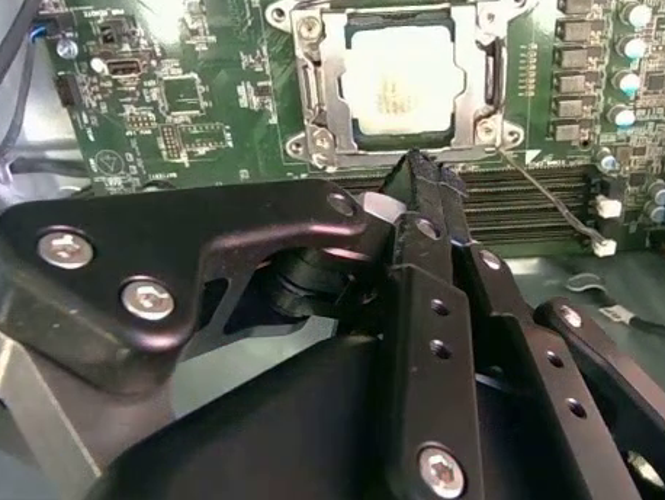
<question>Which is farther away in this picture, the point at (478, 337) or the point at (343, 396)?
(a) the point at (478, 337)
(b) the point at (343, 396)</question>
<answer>a</answer>
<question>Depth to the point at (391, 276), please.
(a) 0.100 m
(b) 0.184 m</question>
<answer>a</answer>
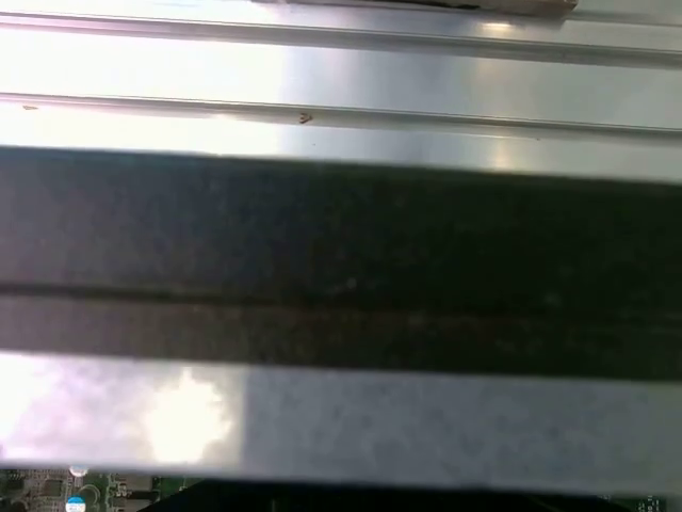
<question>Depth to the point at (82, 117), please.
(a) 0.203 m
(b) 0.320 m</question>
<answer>a</answer>
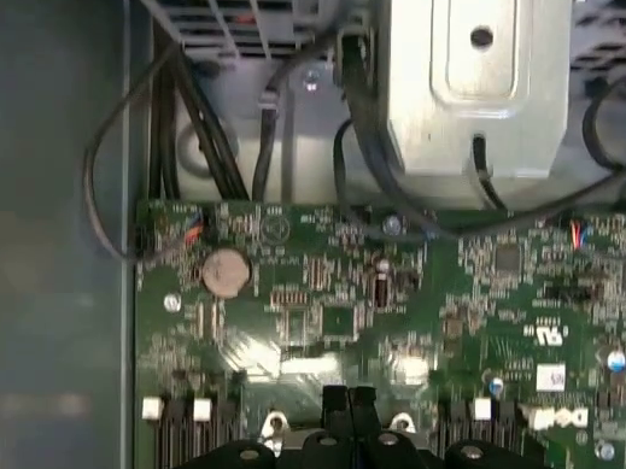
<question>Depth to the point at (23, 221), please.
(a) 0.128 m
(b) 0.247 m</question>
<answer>a</answer>
